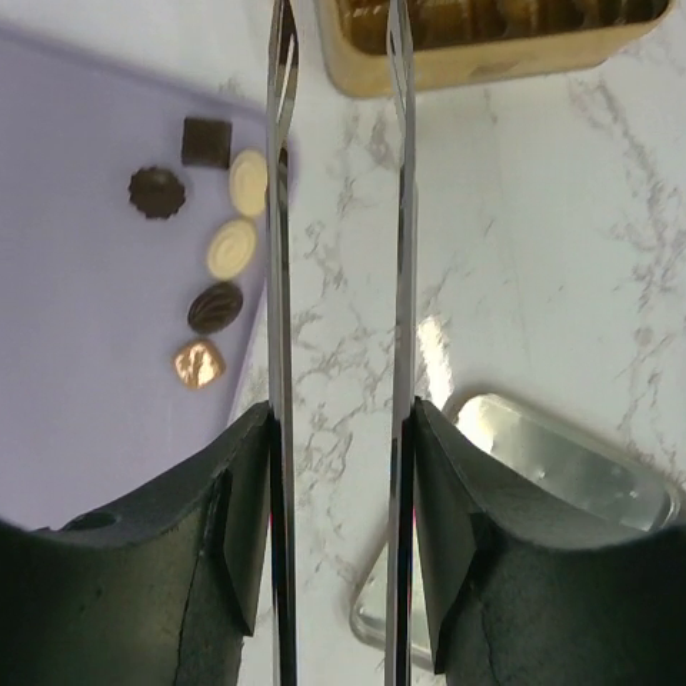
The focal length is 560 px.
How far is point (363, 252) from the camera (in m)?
0.344
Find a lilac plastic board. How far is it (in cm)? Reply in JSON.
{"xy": [35, 299], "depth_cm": 32.2}
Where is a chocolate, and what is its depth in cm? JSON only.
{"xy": [216, 307], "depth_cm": 32.2}
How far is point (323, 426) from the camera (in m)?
0.354
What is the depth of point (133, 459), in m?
0.340
